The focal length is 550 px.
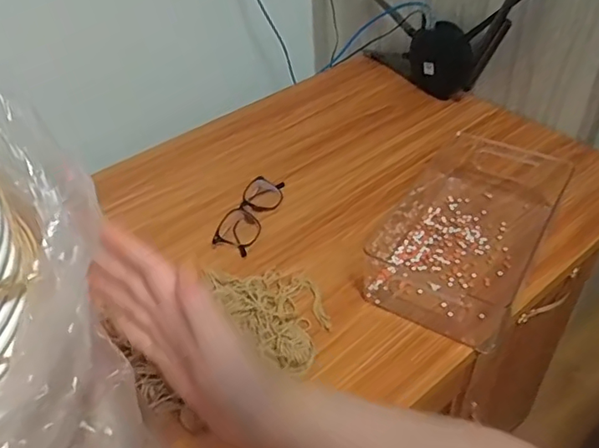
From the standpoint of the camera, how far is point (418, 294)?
58.9 centimetres

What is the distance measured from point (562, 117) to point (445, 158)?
26.4cm

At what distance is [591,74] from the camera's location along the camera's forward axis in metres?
0.756

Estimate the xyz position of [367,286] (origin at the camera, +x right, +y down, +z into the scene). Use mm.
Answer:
(76, 69, 607)

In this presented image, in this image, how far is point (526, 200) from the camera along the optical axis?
2.244 feet

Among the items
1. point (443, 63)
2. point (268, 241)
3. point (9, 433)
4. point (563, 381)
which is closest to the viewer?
point (9, 433)

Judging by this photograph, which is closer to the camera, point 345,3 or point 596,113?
point 596,113

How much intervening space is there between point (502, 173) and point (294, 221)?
10.67 inches

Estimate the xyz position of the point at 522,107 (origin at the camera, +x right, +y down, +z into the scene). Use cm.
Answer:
(37.4, -19.6, 91.9)

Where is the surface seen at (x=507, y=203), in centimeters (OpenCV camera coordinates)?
(26.2, -2.6, 68.9)

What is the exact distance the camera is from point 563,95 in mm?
830

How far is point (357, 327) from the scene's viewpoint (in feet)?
1.864

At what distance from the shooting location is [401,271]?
2.050 ft

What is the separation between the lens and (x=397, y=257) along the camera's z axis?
25.22 inches

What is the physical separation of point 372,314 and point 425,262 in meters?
0.102

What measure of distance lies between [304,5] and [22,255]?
101.2cm

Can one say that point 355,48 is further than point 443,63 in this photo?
Yes

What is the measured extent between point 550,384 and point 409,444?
115.2 cm

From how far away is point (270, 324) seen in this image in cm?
56.4

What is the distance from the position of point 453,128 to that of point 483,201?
16.1cm

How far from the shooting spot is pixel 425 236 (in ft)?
2.168

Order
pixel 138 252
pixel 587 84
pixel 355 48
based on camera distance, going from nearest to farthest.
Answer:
1. pixel 138 252
2. pixel 587 84
3. pixel 355 48
